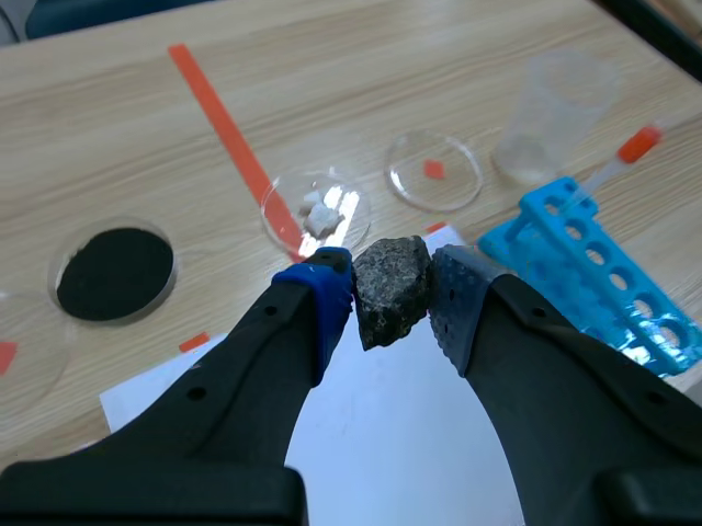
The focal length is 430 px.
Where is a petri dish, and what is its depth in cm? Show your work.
Pixel: (432, 170)
Endpoints: (387, 156), (481, 187)
Apparent size = sqrt((481 - 387)^2 + (187 - 156)^2) = 99 px
Physical size: about 9.3 cm
Depth = focal length * physical size / apparent size = 430 * 9.3 / 99 = 40.4 cm
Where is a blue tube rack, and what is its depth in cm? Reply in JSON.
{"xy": [554, 246], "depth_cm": 30.1}
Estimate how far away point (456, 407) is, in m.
0.303
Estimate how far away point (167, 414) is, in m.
0.072
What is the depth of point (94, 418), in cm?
27.7
